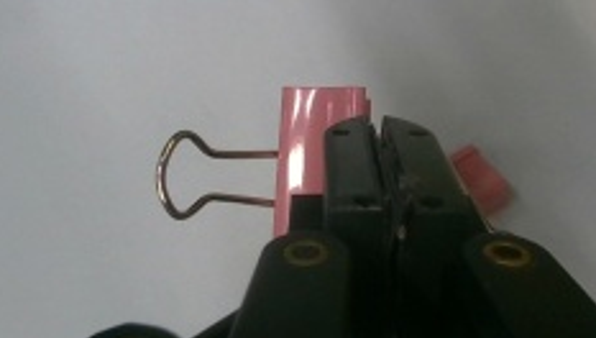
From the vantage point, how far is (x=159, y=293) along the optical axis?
0.791ft

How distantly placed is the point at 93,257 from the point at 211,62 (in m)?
0.098

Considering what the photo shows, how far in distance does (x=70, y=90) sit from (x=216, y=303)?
0.377 feet

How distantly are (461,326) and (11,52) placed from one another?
0.250 meters

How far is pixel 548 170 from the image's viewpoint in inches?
8.86

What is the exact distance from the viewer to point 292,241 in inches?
3.04

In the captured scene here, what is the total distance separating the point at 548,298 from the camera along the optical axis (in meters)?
0.062

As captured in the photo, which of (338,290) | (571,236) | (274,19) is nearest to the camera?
(338,290)

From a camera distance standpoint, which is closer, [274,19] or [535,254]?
[535,254]

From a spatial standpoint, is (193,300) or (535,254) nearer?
(535,254)

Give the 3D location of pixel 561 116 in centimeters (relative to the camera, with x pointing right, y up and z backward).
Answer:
(11.0, 2.2, -22.6)

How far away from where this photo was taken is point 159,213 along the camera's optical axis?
24.3 cm

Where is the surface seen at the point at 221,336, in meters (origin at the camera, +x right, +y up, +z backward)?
(-0.009, -0.020, -0.069)

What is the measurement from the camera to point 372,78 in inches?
9.31

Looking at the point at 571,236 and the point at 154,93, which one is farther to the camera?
the point at 154,93

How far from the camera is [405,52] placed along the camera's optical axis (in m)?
0.235

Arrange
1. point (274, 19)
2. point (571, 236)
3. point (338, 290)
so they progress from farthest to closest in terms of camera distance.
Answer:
point (274, 19), point (571, 236), point (338, 290)

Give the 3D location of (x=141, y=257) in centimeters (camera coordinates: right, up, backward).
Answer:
(-6.6, -3.7, -24.3)

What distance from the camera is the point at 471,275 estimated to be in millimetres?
68

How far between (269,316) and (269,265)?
1.1 cm

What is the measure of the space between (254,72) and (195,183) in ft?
0.177

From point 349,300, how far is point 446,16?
0.196 m

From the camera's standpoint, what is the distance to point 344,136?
4.45 inches
